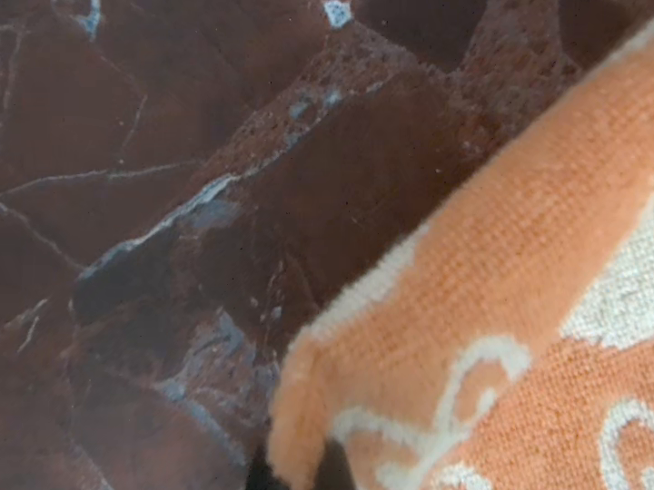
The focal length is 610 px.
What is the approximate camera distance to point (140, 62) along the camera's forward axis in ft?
0.430

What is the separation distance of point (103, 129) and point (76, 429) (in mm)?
66

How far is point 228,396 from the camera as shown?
14.8 centimetres

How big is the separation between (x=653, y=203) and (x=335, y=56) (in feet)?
0.232

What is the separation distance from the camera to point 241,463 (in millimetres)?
151

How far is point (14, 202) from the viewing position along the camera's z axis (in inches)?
5.49

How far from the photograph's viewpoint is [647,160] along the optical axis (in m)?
0.110

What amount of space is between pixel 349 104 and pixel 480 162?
31 mm

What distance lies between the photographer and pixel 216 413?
0.489 feet

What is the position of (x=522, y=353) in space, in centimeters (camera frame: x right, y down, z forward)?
(3.8, 1.9, 12.7)

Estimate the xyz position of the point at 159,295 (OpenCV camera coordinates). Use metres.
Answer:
(-0.039, 0.010, 0.143)

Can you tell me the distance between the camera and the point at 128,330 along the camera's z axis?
145 mm

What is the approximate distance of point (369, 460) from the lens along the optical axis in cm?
10.2

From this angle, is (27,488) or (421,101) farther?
(27,488)

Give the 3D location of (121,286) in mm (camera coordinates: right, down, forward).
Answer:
(-47, 8, 143)

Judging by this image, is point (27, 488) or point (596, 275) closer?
point (596, 275)

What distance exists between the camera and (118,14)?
129 millimetres

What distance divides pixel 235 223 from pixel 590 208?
0.073 metres

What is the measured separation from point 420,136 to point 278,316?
49mm

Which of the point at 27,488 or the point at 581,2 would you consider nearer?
the point at 581,2

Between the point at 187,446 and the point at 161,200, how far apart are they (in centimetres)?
5.4
